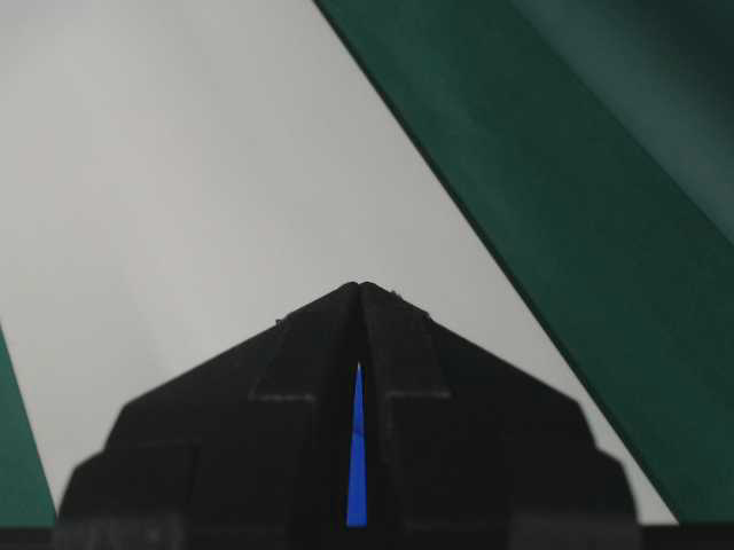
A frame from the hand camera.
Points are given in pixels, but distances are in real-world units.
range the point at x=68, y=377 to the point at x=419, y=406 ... 30.9cm.
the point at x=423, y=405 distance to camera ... 8.3cm.
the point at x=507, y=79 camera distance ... 43.8cm.
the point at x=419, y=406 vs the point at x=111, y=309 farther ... The point at x=111, y=309.
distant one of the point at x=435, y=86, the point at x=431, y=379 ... The point at x=435, y=86.
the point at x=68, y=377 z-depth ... 35.4cm.
